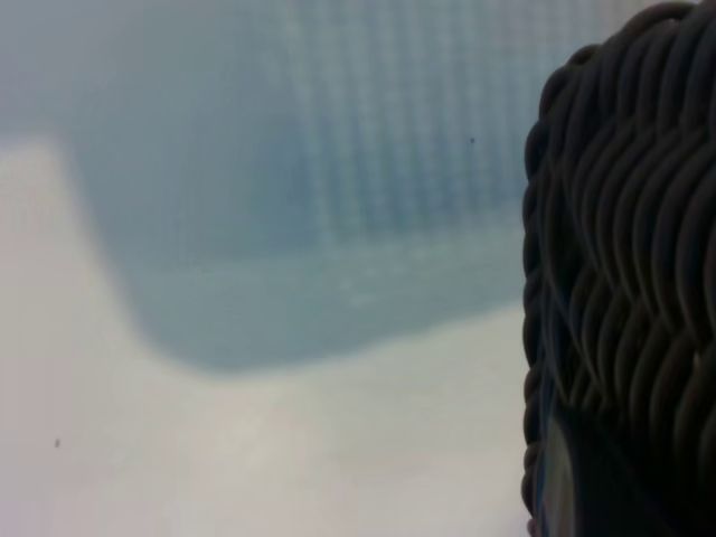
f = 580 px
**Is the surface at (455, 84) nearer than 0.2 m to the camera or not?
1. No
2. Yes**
1

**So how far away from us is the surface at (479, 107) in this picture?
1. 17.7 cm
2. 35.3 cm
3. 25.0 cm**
3

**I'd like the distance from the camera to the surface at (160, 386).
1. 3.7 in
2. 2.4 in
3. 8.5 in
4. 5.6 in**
3

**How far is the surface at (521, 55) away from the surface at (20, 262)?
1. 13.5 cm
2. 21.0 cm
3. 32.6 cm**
2

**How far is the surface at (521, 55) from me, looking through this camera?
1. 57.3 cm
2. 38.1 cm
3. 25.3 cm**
3

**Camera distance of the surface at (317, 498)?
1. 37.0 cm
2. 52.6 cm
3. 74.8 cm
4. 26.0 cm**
4

